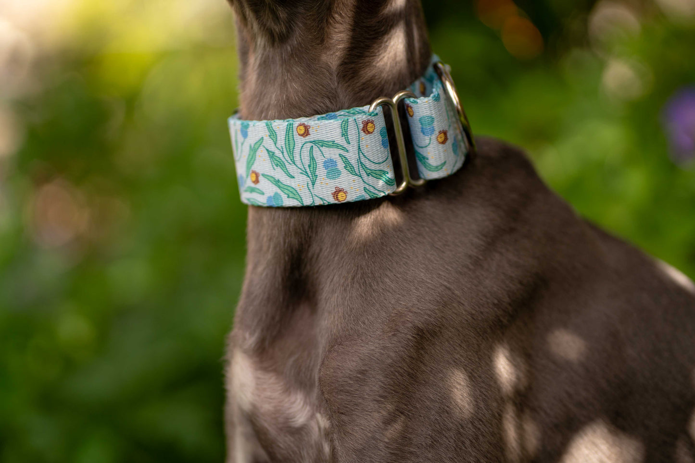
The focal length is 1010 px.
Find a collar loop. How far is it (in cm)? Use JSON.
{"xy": [351, 148], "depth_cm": 45.3}
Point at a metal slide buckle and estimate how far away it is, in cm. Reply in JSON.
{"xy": [398, 137], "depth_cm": 45.9}
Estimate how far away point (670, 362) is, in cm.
50.0
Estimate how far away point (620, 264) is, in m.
0.521
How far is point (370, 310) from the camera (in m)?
0.454
